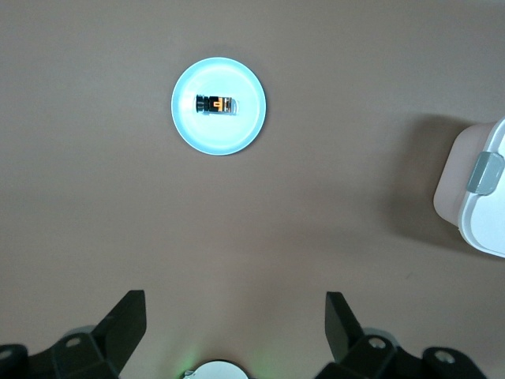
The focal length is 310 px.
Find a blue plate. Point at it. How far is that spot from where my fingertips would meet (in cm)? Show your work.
Where the fingertips would meet: pixel (235, 308), depth ≈ 16.4 cm
Blue plate: pixel (216, 134), depth ≈ 61.2 cm
Forward = object depth − fingertip depth = 61.2 − 16.4 = 44.8 cm
Right of the fingertips ≈ -6.6 cm
Down from the fingertips ≈ -17.9 cm
Total distance = √(forward² + right² + down²) = √(44.8² + (-6.6)² + (-17.9)²) = 48.7 cm
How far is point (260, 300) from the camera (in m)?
0.682
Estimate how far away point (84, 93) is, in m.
0.612
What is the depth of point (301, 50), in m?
0.584
